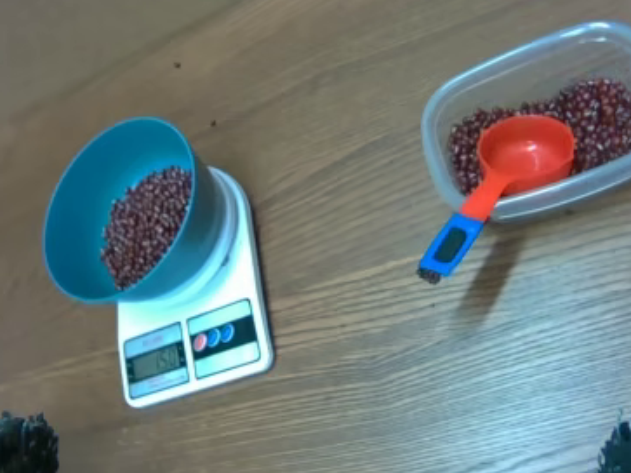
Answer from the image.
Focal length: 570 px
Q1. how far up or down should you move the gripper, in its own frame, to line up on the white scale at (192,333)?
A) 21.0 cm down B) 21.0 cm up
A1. A

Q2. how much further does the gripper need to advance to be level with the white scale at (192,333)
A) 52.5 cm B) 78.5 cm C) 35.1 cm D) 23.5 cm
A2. C

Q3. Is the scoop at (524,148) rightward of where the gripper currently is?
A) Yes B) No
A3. A

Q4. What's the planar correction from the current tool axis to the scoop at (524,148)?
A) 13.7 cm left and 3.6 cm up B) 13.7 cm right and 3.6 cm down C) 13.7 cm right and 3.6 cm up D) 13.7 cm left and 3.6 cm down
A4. B

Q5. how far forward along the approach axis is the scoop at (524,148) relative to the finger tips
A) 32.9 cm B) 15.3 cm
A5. A

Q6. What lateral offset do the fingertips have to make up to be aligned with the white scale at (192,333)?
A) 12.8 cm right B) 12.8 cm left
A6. B

